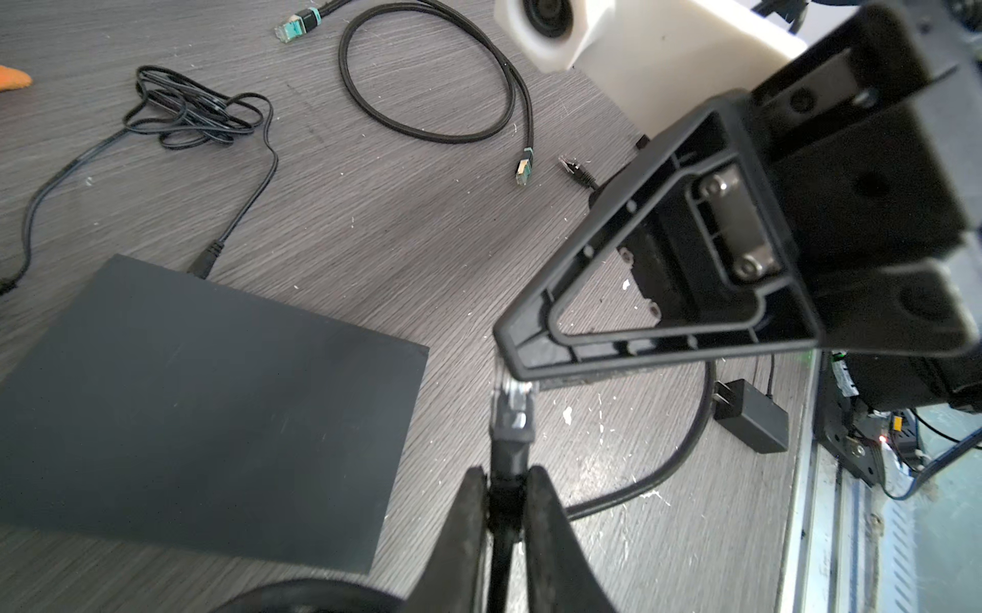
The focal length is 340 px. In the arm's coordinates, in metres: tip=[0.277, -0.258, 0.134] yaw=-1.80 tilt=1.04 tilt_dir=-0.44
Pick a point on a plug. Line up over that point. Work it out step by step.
Plug: pixel (512, 417)
Where the gripper would land: (499, 491)
Gap right in the image: about -0.002 m
Gap up in the image: about 0.015 m
Image right, in the arm's axes = (cos(yaw), sin(yaw)) = (cos(-1.80), sin(-1.80)) = (-0.227, -0.974)
Image up, in the arm's axes = (-sin(yaw), cos(yaw)) = (0.974, -0.227)
Move = gap right * image right + gap up * image up = -0.002 * (-0.227, -0.974) + 0.015 * (0.974, -0.227) = (0.015, -0.001) m
Target = tip + move = (0.277, -0.258) + (0.015, -0.001) = (0.292, -0.259) m
Length of the move = sqrt(0.015^2 + (-0.001)^2) = 0.015 m
Lined up before moving (within 0.02 m)? 0.015 < 0.02, so yes
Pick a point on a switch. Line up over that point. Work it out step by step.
Switch: pixel (201, 381)
Where the gripper would land: (499, 491)
Gap right in the image: about -0.113 m
Gap up in the image: about 0.044 m
Image right, in the arm's axes = (cos(yaw), sin(yaw)) = (cos(-1.80), sin(-1.80)) = (-0.227, -0.974)
Image up, in the arm's axes = (-sin(yaw), cos(yaw)) = (0.974, -0.227)
Move = gap right * image right + gap up * image up = -0.113 * (-0.227, -0.974) + 0.044 * (0.974, -0.227) = (0.069, 0.100) m
Target = tip + move = (0.277, -0.258) + (0.069, 0.100) = (0.346, -0.158) m
Length of the move = sqrt(0.069^2 + 0.100^2) = 0.121 m
Lined up before moving (within 0.02 m)? 0.121 >= 0.02, so no
